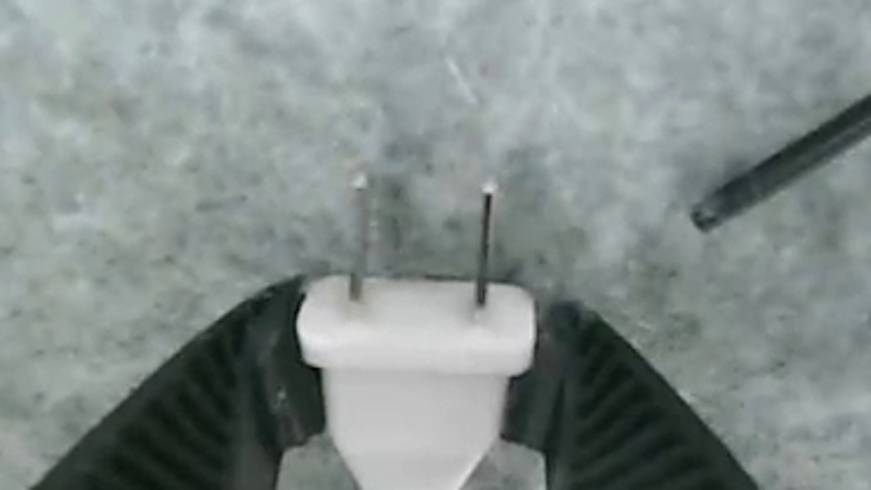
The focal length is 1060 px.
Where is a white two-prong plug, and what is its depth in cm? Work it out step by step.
Pixel: (415, 356)
Endpoints: (302, 352), (500, 422)
Apparent size = sqrt((500 - 302)**2 + (422 - 352)**2) = 210 px
True size ~ 2.2 cm
Distance = focal length * true size / apparent size = 1060 * 2.2 / 210 = 11.1 cm
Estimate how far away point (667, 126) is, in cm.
11.2
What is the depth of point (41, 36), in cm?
10.3
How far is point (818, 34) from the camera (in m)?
0.11
